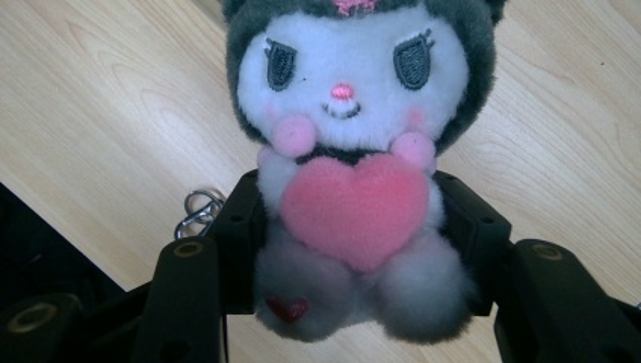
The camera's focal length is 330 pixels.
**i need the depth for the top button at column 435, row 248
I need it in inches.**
I can't find the top button in this picture.

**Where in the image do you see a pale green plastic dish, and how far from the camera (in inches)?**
I don't see any pale green plastic dish in this image.

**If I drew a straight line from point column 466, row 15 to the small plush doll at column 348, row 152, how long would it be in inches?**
1.4 in

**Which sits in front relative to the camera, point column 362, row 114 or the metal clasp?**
point column 362, row 114

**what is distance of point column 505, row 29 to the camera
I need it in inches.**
9.4 in

